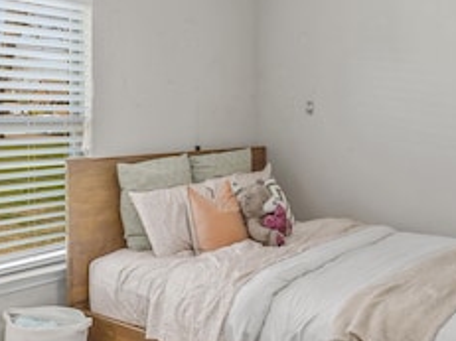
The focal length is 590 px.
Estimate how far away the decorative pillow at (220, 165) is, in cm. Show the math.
Endpoints: (190, 168), (252, 160)
True size ≈ 40.6 cm
Size in the image = sqrt((252 - 190)^2 + (168 - 160)^2) = 63 px
Depth = focal length * true size / size in the image = 590 * 40.6 / 63 = 380.2 cm
